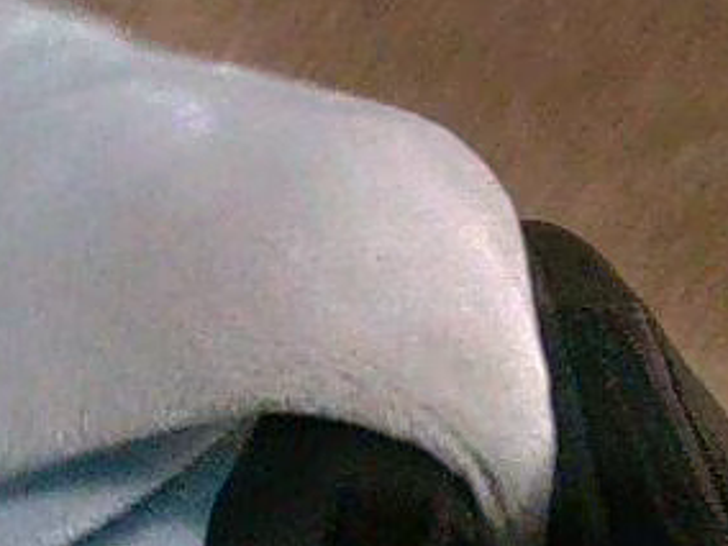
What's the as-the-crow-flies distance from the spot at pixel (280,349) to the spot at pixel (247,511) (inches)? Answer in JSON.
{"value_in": 0.4}
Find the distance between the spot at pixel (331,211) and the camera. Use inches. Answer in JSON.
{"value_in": 2.8}
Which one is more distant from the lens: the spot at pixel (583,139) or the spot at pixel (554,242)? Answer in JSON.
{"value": "spot at pixel (583,139)"}
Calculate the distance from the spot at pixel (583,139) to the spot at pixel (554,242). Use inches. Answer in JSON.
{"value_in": 5.2}
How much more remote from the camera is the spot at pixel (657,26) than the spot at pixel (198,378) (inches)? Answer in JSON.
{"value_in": 5.7}
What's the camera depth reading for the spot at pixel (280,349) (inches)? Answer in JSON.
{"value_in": 2.7}
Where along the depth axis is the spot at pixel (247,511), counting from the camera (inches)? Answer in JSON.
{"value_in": 2.6}
